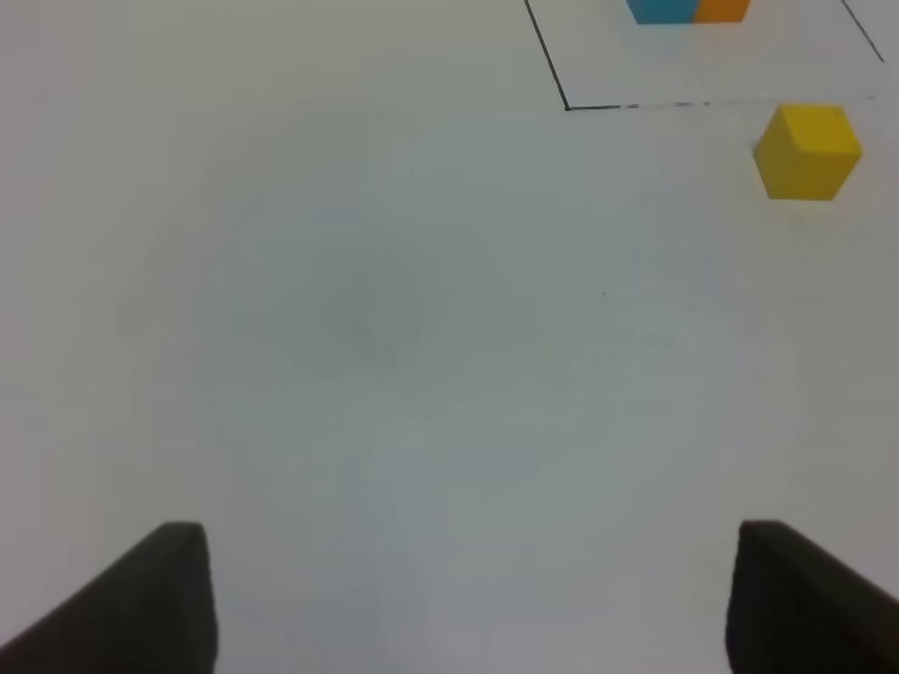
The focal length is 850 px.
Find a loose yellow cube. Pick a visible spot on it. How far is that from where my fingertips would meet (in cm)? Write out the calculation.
Where the fingertips would meet: at (480, 549), depth ~ 12.4 cm
Loose yellow cube: at (806, 150), depth ~ 47.7 cm
Ahead = object depth - fingertip depth = 47.7 - 12.4 = 35.3 cm
Right of the fingertips ~ 19.1 cm
Down from the fingertips ~ -13.6 cm
Distance = sqrt(ahead**2 + right**2 + down**2) = sqrt(35.3**2 + 19.1**2 + (-13.6)**2) = 42.4 cm
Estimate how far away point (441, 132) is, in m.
0.50
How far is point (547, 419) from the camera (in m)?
0.39
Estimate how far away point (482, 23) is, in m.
0.57
